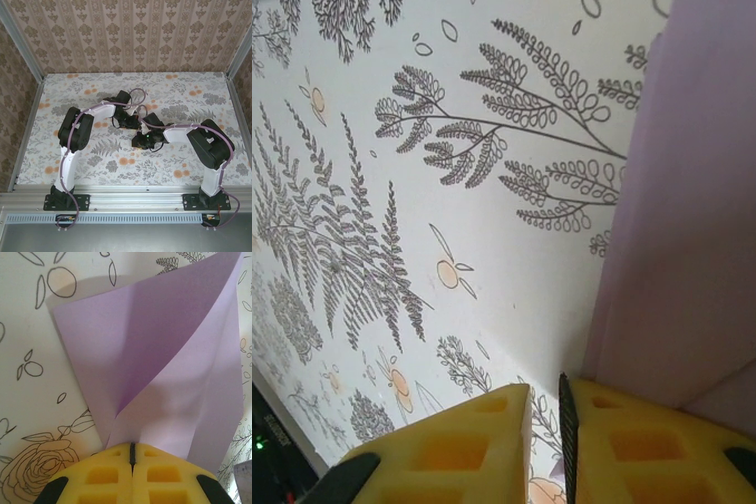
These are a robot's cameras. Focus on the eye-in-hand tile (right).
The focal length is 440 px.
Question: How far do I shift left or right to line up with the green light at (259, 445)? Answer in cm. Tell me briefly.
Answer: Laterally, the green light at (259, 445) lies away from the gripper tips by 23.4 centimetres left.

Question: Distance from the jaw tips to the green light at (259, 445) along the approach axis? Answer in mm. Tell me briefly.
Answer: The approach-axis offset between the TCP and the green light at (259, 445) is 180 millimetres.

